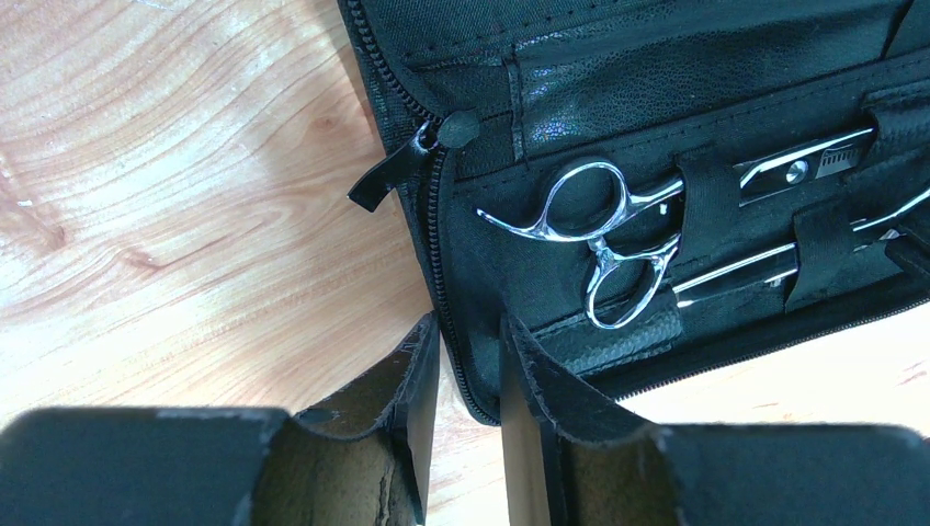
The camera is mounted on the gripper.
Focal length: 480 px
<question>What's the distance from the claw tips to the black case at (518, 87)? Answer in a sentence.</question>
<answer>The gap from the gripper tips to the black case at (518, 87) is around 0.071 meters.</answer>
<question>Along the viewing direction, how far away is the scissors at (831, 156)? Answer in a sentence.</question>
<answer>The estimated depth of the scissors at (831, 156) from the camera is 0.145 meters.</answer>
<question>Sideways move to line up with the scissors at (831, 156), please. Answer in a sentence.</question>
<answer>For the fingers to line up with the scissors at (831, 156), the hand should shift 0.112 meters to the right.</answer>
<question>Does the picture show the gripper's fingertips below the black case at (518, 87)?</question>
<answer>Yes.</answer>
